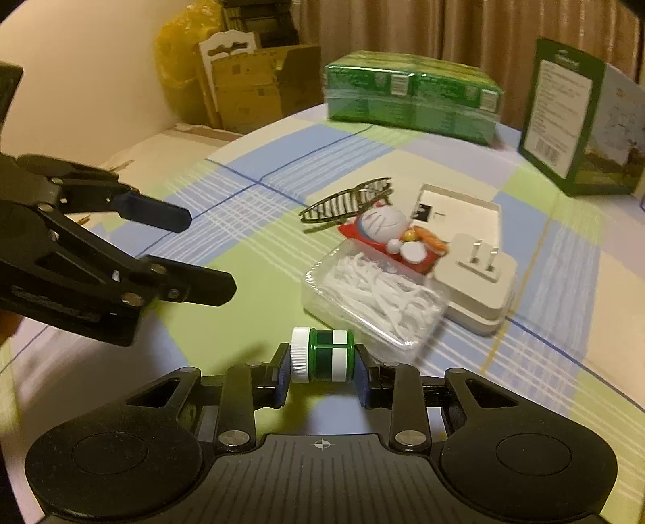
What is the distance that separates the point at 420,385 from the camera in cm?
8.1

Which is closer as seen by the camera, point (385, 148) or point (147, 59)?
point (385, 148)

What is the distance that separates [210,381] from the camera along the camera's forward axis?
8.7cm

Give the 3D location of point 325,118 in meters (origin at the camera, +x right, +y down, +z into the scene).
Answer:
(0.007, -0.267, 0.452)

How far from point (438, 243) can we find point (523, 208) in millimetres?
174

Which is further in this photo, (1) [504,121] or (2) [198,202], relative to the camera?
(1) [504,121]

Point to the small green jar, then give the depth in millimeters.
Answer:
(322, 360), 132 millimeters

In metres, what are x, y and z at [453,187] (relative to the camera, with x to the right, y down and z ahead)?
(0.147, -0.102, 0.304)

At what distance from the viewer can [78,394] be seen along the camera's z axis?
0.521 feet

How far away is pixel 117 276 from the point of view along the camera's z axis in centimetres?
9.2

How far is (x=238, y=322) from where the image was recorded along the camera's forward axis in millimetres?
203

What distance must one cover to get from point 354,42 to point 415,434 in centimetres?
174.7

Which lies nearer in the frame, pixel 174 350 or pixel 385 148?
pixel 174 350

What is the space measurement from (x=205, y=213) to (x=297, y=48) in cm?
94.0

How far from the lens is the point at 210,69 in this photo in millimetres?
1027

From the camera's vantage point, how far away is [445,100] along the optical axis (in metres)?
0.35

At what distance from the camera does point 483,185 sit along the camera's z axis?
1.011 ft

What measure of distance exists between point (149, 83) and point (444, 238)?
1.64 metres

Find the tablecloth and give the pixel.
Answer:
[257,282]
